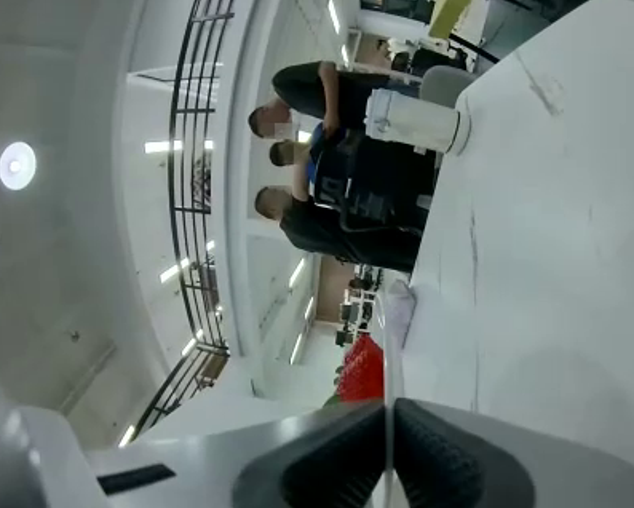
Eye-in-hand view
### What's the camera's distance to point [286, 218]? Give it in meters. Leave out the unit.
1.629

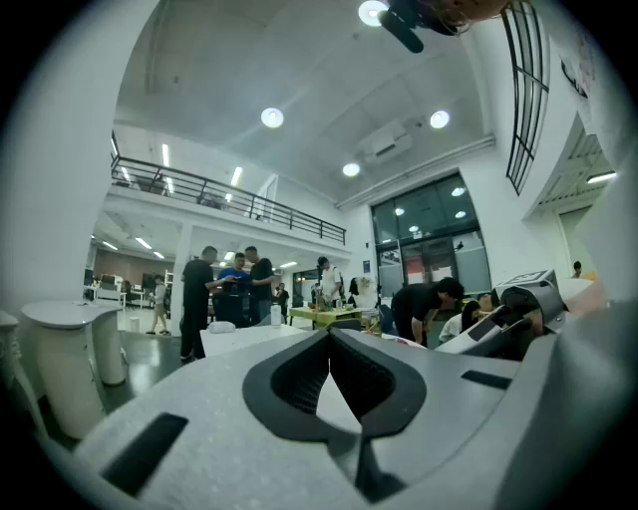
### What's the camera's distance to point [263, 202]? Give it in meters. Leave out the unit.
4.456

